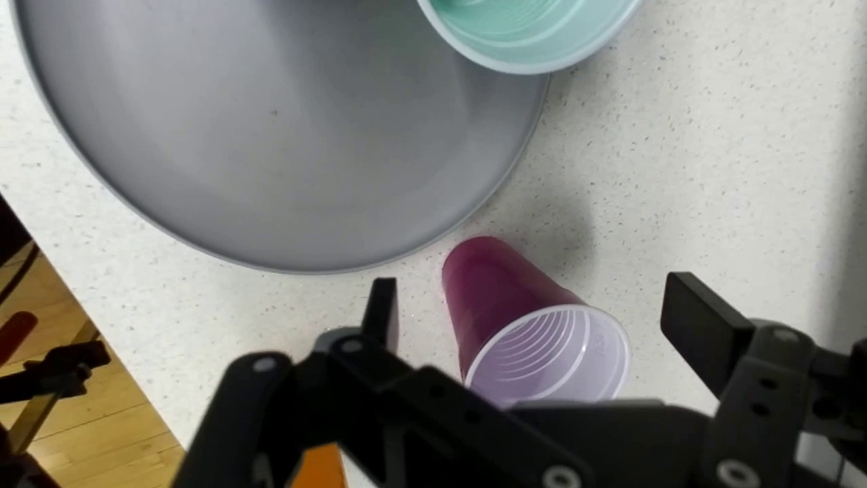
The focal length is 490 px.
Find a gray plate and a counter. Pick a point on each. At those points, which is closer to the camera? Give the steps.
Gray plate: pixel (304, 183), depth ≈ 29.5 cm
Counter: pixel (684, 169), depth ≈ 36.2 cm
Depths: 29.5 < 36.2
Closer: gray plate
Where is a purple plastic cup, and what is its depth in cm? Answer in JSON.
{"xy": [524, 318], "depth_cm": 23.1}
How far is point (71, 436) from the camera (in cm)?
133.8
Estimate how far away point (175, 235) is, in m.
0.277
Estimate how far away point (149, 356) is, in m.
0.323
